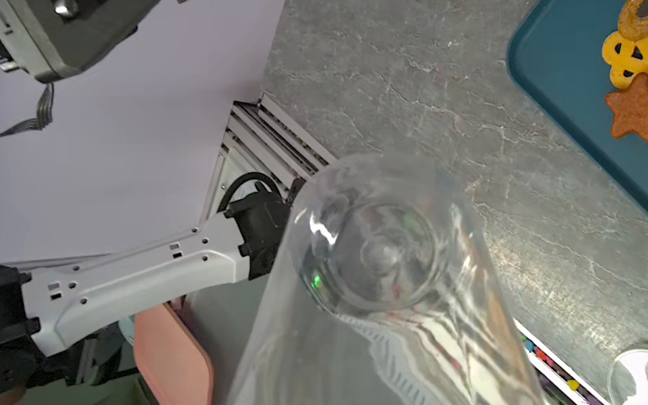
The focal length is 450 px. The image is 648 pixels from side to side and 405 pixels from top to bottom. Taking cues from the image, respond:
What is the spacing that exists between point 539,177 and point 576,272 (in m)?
0.089

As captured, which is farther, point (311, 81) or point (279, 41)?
point (279, 41)

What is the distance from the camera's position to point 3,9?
0.518 ft

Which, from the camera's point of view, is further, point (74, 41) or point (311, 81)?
point (311, 81)

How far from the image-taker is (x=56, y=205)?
2.497 ft

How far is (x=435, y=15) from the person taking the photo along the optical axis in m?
0.500

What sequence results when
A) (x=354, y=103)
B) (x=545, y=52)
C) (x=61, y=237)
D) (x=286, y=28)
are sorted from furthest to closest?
(x=61, y=237) > (x=286, y=28) > (x=354, y=103) > (x=545, y=52)

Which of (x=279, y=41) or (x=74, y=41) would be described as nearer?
(x=74, y=41)

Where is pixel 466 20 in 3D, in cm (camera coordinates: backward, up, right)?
(-47.0, 18.4, 15.7)

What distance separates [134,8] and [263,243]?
376 millimetres

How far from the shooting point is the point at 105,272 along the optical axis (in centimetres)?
46.6

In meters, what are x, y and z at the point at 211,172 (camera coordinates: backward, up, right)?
(-0.868, 0.053, -0.198)

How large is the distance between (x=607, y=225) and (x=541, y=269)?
0.073m

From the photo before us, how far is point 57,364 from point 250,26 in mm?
499

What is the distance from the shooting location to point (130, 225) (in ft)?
2.785

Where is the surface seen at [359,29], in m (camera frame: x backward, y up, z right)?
(-0.590, 0.213, 0.051)

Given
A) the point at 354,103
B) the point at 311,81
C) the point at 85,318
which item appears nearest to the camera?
the point at 85,318

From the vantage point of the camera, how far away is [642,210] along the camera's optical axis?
1.116 feet

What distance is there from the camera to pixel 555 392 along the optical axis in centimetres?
41.6

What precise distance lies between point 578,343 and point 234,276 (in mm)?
355

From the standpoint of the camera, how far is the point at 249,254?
0.519 meters

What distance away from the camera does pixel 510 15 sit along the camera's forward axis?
433 millimetres

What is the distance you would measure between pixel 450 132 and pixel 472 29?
0.105 m
